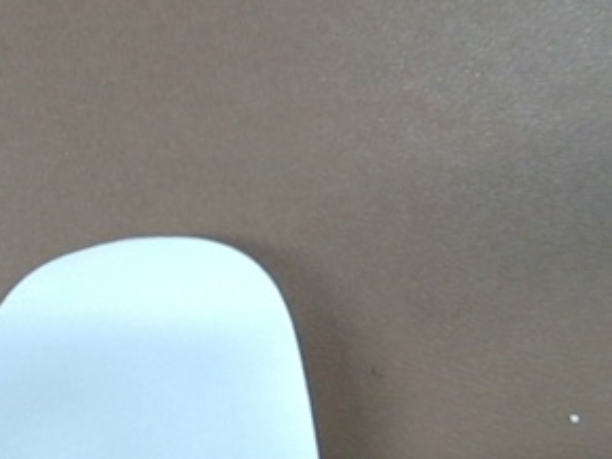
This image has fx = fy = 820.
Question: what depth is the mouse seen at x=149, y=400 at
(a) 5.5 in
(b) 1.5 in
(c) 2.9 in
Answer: a

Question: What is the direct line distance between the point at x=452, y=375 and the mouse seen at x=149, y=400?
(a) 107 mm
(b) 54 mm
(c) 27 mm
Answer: b

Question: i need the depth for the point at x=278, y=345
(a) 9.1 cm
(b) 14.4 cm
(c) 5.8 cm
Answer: b

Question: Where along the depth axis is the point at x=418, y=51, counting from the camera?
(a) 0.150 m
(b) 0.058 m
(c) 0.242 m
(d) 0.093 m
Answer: a

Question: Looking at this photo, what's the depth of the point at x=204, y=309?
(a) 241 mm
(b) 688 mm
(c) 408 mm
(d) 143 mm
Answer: d

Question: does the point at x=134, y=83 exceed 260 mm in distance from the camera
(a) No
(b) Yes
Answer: a

